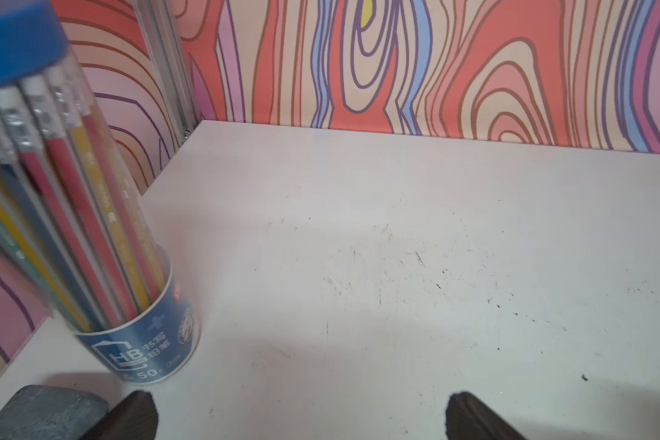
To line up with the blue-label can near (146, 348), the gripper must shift left.
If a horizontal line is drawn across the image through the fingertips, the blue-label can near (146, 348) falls above it.
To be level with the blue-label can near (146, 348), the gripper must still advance 0.077 m.
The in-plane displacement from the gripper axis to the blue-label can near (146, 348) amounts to 0.094 m left and 0.055 m down.
